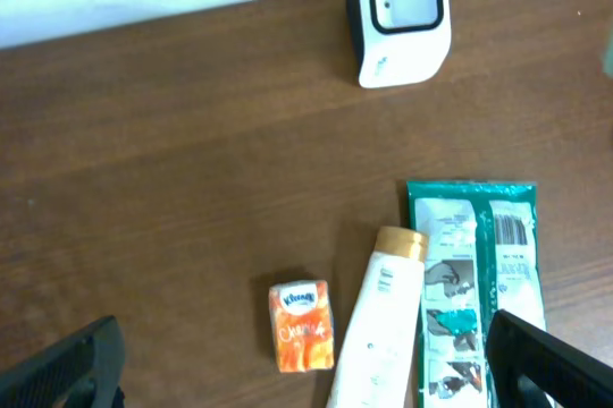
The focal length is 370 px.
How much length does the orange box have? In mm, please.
Roughly 78 mm
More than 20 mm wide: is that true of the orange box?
Yes
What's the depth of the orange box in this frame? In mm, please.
Roughly 336 mm
